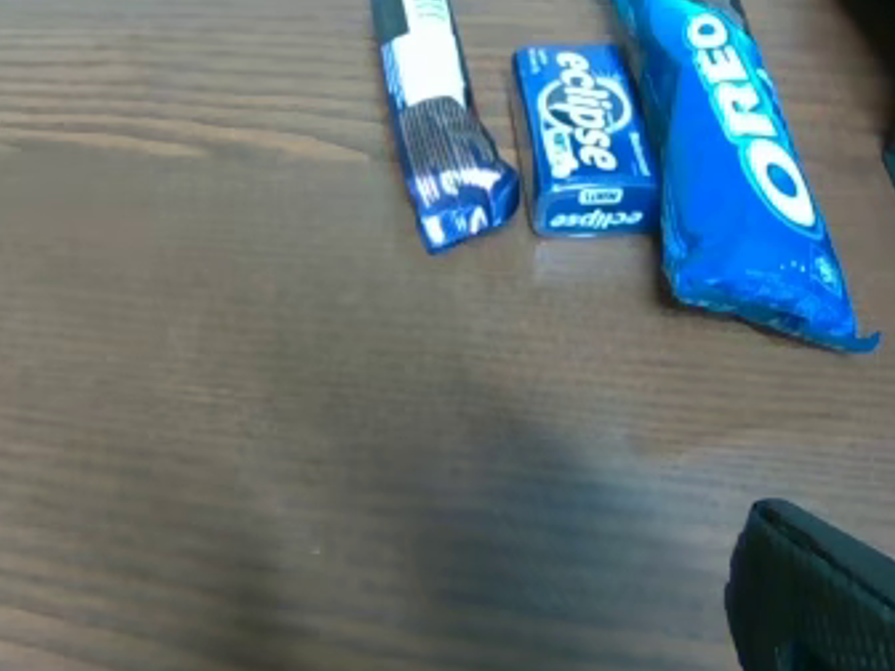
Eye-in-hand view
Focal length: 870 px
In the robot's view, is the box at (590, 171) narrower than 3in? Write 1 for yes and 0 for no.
1
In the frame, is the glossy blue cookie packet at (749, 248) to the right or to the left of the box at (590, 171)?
right
